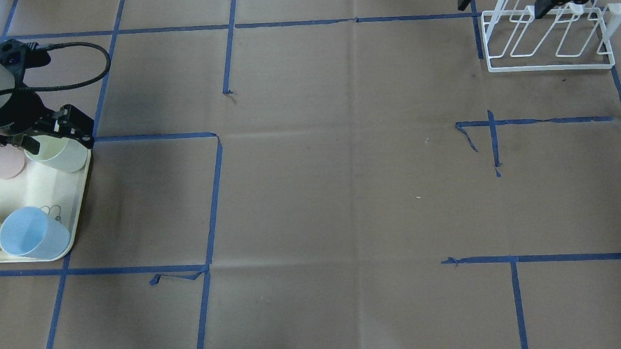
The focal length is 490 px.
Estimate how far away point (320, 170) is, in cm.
85.7
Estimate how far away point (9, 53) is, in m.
0.691
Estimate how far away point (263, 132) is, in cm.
89.5
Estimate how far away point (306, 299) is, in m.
0.770
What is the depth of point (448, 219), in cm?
80.6
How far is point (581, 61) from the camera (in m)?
0.913
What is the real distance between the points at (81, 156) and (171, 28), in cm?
31.1
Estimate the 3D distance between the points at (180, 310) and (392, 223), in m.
0.365
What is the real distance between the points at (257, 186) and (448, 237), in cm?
33.3
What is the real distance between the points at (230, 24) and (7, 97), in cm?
44.9
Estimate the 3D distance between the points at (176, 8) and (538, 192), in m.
0.795
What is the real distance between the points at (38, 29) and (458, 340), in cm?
101.3
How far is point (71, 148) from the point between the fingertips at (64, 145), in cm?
2.6
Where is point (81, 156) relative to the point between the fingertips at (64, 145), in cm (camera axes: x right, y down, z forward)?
0.0, 2.1, 5.4
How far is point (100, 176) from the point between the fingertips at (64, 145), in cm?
9.2
